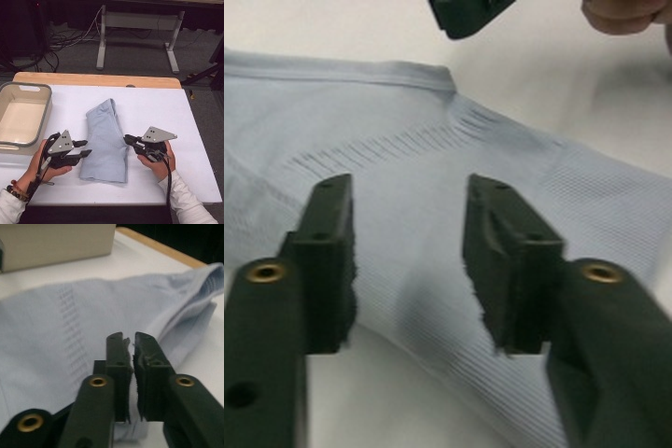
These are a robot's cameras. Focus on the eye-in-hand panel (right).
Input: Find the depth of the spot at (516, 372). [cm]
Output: 13.4cm
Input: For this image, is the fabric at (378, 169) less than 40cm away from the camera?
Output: yep
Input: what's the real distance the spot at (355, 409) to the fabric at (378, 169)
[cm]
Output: 10.8cm
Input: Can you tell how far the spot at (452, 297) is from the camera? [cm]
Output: 15.3cm
